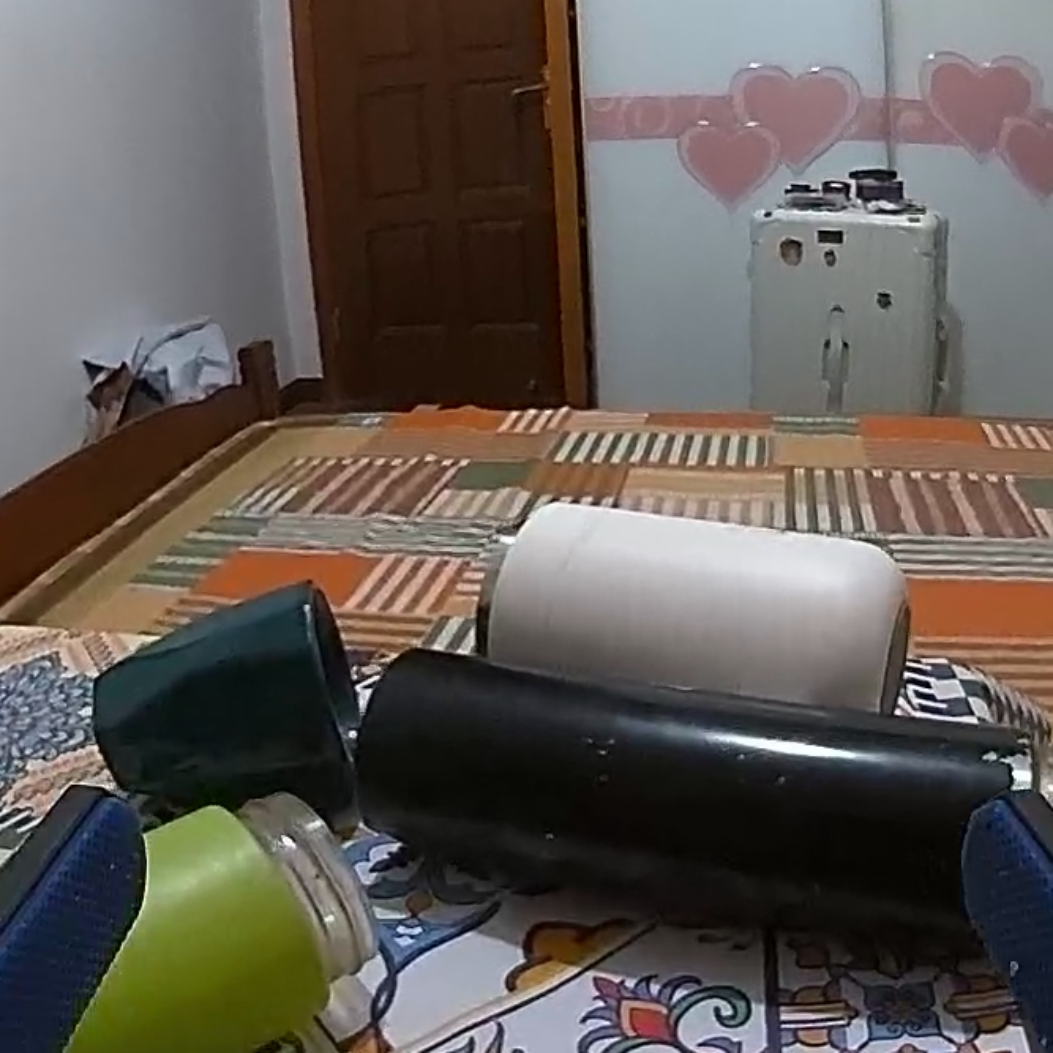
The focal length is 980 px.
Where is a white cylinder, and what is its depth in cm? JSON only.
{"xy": [599, 591], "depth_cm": 31.2}
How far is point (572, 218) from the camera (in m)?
2.107
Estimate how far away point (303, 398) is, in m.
2.975
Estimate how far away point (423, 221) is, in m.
2.769
